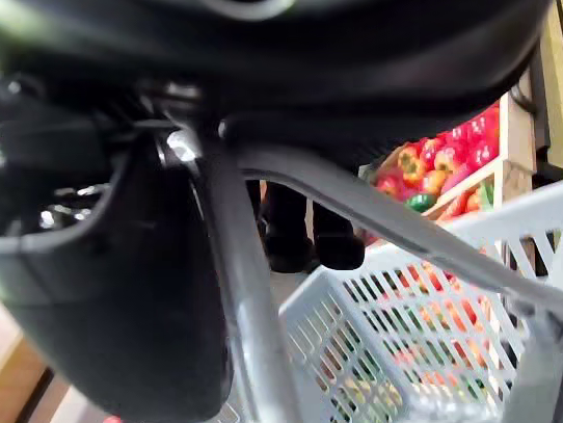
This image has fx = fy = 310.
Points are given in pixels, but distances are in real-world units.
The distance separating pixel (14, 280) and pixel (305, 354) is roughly 12.3 inches.
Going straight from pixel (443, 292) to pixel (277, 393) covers 10.1 inches.
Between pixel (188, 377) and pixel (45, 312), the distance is 1.2 inches.
